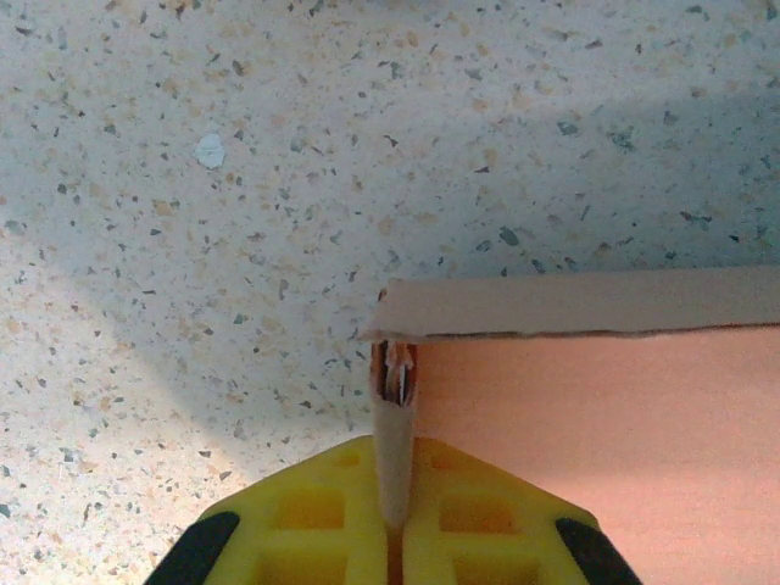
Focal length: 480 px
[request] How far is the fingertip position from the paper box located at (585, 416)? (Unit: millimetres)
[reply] Approx. 44 millimeters.
